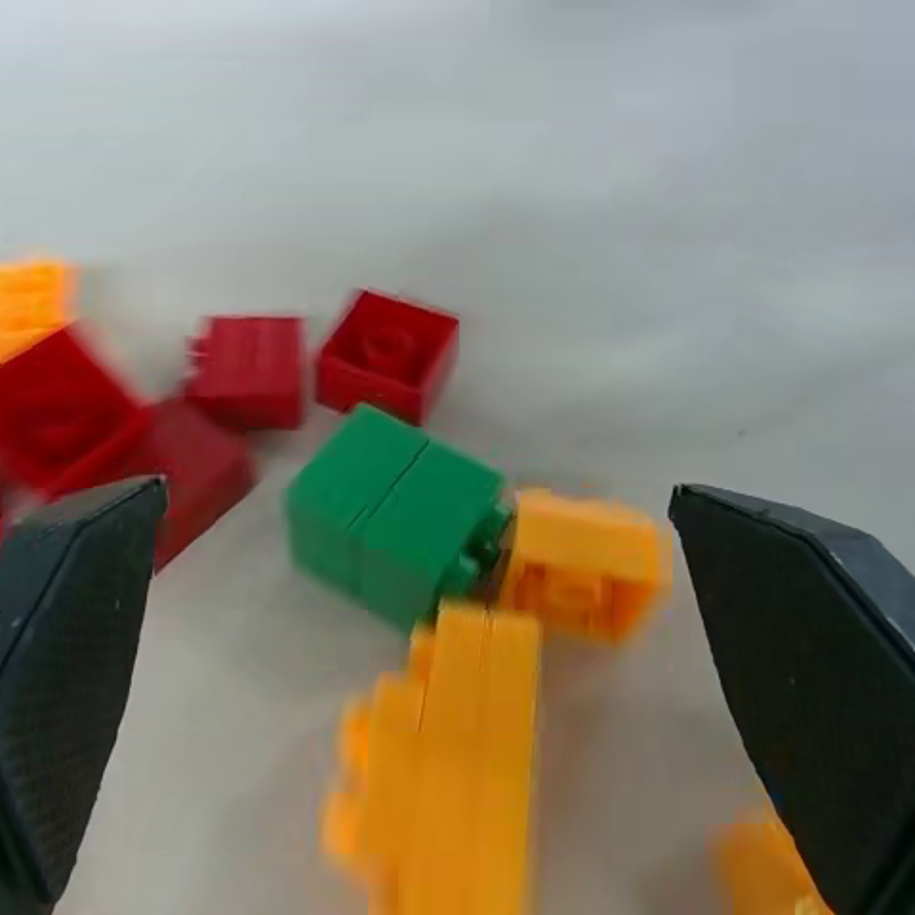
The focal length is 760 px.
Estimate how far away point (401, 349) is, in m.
0.20
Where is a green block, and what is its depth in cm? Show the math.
Pixel: (391, 508)
Edges: (366, 605), (494, 469)
Apparent size = √((494 − 366)² + (605 − 469)²) = 187 px
True size ≈ 4.2 cm
Depth = focal length × true size / apparent size = 760 × 4.2 / 187 = 17.1 cm
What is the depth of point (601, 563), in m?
0.15
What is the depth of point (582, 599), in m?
0.16
